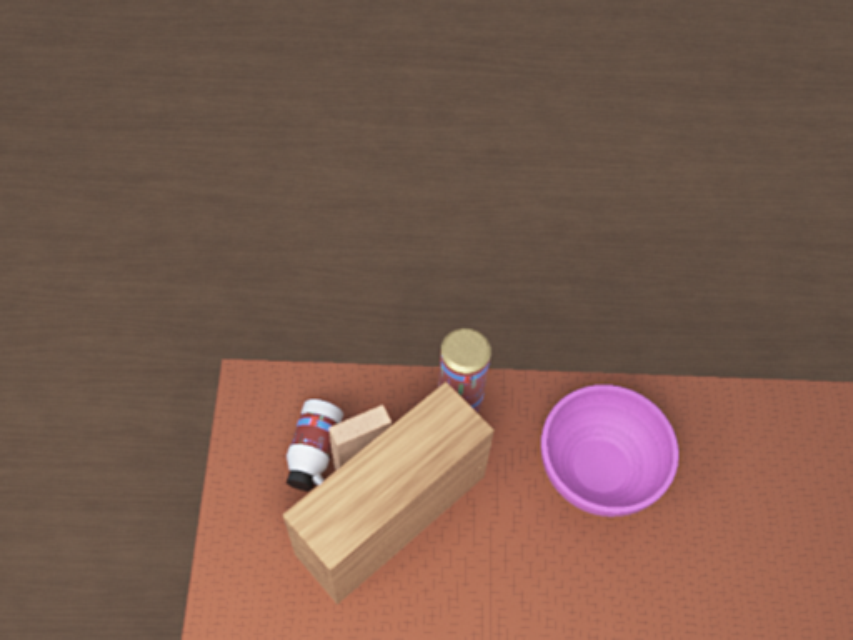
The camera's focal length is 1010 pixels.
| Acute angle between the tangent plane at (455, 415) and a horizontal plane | 0° |
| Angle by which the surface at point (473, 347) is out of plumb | 90° |
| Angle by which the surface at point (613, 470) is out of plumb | 90° |
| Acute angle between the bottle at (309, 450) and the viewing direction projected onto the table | 12° |
